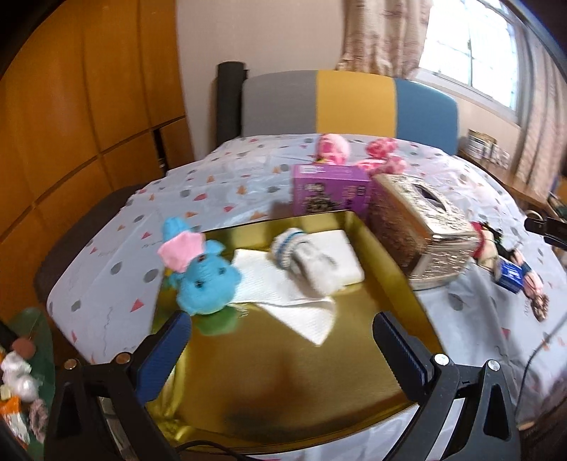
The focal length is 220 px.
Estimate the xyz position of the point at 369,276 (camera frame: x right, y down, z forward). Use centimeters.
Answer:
(12.5, 4.1, 29.1)

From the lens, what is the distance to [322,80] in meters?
0.81

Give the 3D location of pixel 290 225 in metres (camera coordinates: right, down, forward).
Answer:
(0.013, -0.034, 0.330)

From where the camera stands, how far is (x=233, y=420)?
163mm

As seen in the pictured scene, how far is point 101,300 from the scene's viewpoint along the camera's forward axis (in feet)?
0.91

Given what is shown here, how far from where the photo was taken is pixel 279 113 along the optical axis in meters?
0.92

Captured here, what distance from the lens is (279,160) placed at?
64.1 cm

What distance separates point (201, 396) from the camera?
18.0 centimetres

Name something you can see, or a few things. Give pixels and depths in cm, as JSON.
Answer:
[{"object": "blue plush", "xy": [206, 284], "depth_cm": 23.6}, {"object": "gold tray", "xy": [284, 390], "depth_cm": 18.8}, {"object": "grey sock", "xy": [308, 259], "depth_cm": 25.7}]

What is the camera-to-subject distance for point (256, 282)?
0.28 metres

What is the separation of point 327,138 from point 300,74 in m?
0.76

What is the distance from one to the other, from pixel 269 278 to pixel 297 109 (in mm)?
935

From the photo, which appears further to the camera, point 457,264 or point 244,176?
point 244,176

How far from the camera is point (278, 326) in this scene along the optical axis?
0.25 meters

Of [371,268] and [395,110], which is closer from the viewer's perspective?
[371,268]

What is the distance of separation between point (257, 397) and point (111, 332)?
237mm

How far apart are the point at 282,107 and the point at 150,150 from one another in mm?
750
